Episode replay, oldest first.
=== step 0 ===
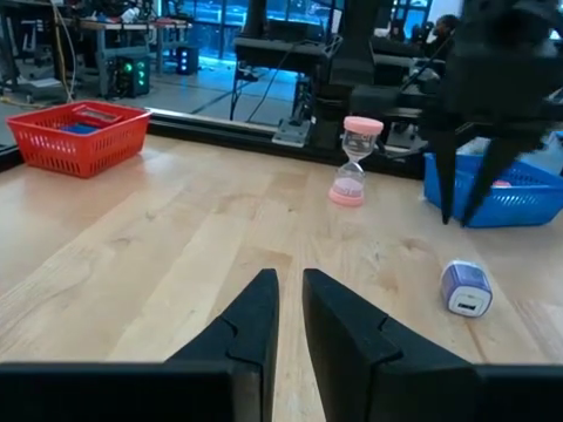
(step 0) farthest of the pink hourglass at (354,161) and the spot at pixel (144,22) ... the spot at pixel (144,22)
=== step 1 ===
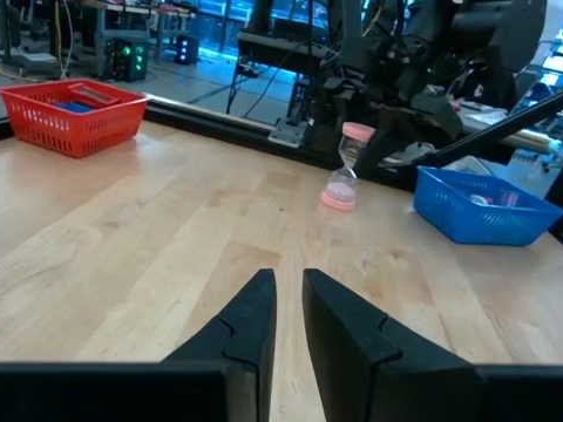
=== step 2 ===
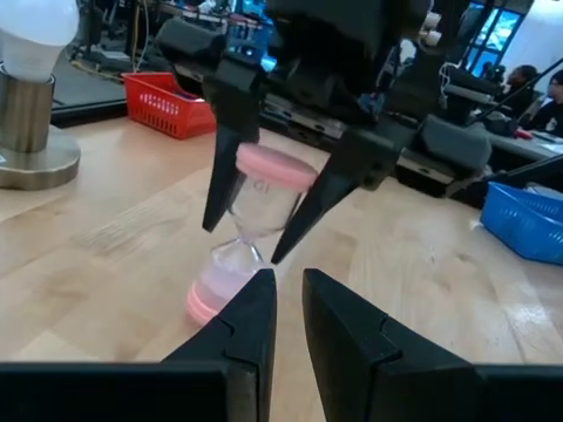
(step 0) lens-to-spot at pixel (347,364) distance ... 7.0 centimetres
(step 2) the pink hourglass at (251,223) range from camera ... 20.1 centimetres
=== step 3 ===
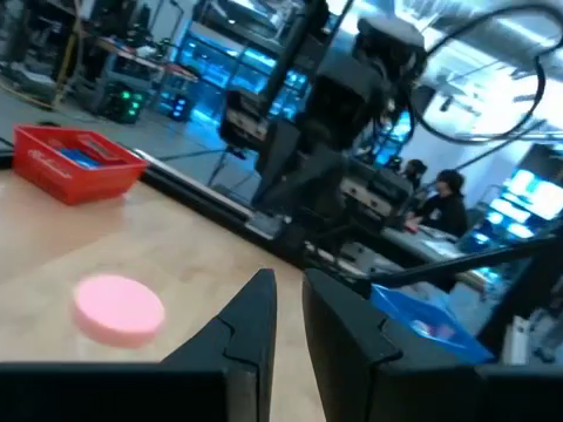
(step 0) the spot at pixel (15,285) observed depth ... 25.6 centimetres
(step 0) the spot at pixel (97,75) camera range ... 393.8 centimetres
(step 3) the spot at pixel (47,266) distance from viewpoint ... 32.0 centimetres
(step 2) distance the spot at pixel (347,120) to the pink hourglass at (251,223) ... 7.2 centimetres
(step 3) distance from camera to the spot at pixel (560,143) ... 359.2 centimetres
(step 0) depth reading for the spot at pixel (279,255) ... 34.5 centimetres
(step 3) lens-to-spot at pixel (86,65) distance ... 385.7 centimetres
